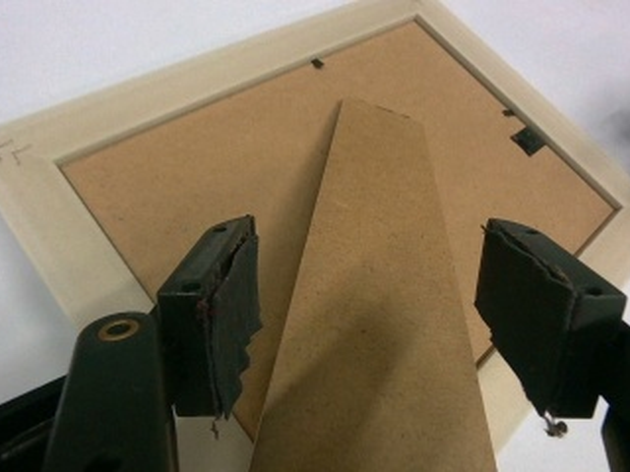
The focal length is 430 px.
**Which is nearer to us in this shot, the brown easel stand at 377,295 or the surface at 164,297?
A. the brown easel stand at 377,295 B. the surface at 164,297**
B. the surface at 164,297

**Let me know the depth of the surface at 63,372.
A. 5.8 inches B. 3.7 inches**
A. 5.8 inches

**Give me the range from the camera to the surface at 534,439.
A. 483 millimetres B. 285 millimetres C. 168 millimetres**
C. 168 millimetres

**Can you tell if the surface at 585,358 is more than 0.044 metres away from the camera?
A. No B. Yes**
B. Yes

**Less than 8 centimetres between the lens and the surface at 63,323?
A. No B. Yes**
A. No

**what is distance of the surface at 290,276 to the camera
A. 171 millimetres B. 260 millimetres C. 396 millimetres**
A. 171 millimetres

